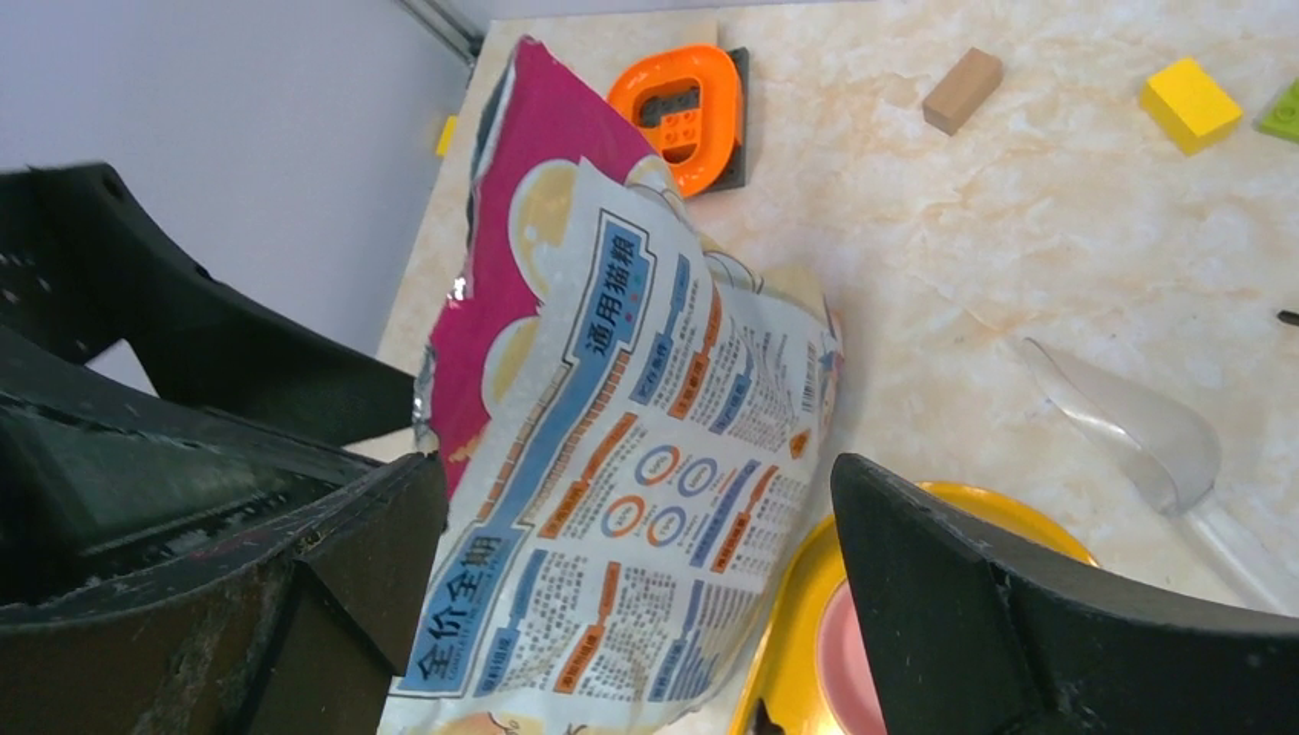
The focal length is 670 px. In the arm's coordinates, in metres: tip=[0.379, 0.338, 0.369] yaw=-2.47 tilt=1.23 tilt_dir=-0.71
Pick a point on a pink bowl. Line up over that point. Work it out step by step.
Pink bowl: pixel (841, 650)
Spot straight below the gripper: (878, 544)
Offset right in the image ≈ -0.023 m
Offset up in the image ≈ -0.065 m
Image right, in the arm's axes = (cos(yaw), sin(yaw)) = (cos(-2.47), sin(-2.47)) = (-0.783, -0.622)
Image up, in the arm's axes = (-sin(yaw), cos(yaw)) = (0.622, -0.783)
Move = offset right · image right + offset up · image up = -0.023 · (-0.783, -0.622) + (-0.065) · (0.622, -0.783) = (-0.022, 0.065) m
Goal = tip + move = (0.379, 0.338) + (-0.022, 0.065) = (0.357, 0.403) m
Distance to move = √((-0.022)² + 0.065²) = 0.069 m
Already lined up (within 0.02 m)? 0.069 ≥ 0.02, so no
